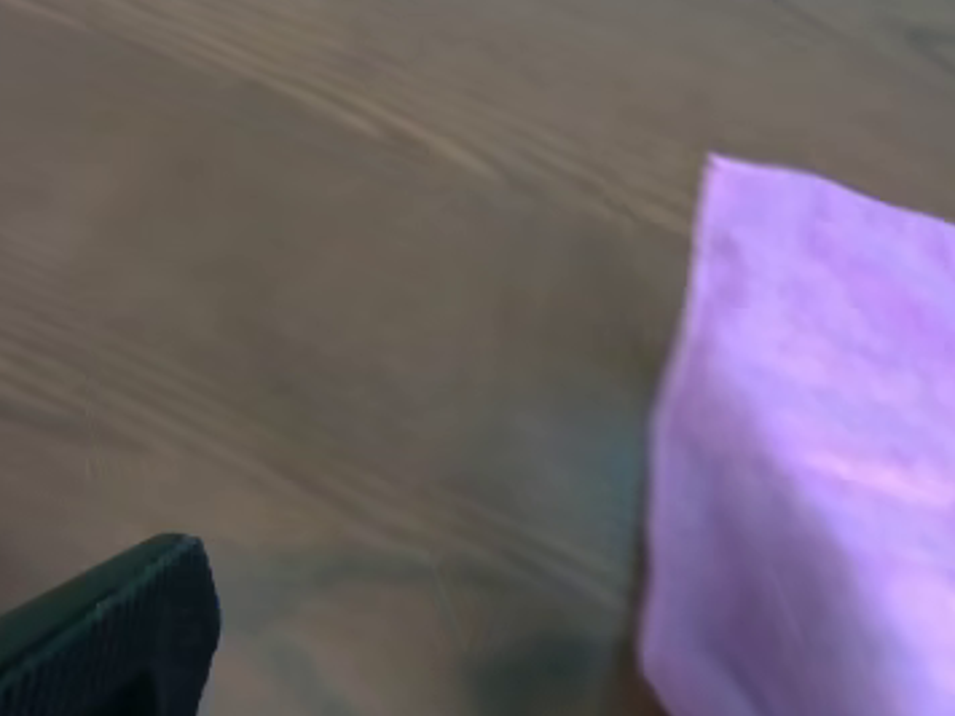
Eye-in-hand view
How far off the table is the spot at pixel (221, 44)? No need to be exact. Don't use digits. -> zero centimetres
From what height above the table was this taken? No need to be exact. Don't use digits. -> thirty-two centimetres
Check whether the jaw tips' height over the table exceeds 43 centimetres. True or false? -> false
